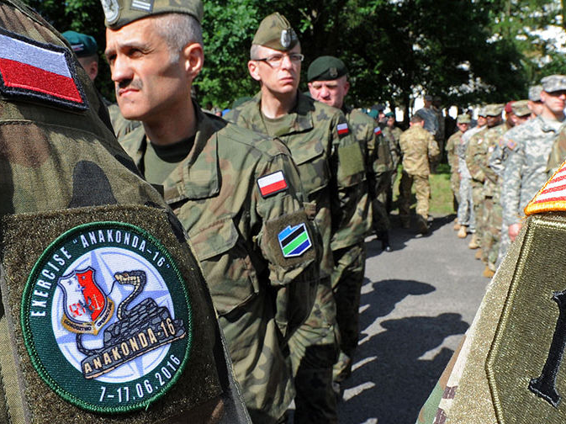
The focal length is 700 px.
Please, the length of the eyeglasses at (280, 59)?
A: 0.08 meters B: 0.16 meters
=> B
